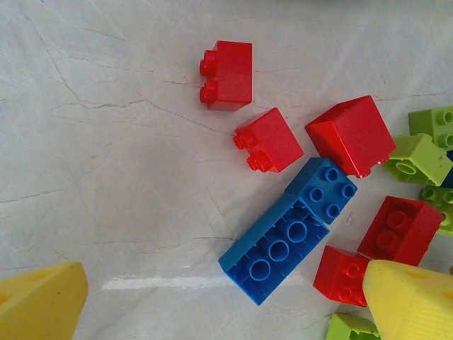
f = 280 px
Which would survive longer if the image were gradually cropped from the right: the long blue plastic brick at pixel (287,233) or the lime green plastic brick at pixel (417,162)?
the long blue plastic brick

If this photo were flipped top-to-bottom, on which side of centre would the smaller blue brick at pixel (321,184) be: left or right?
right

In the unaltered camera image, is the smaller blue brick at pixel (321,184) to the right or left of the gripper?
right

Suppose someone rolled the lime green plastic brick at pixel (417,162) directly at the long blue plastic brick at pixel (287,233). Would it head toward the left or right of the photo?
left

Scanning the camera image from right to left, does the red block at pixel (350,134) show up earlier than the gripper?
yes

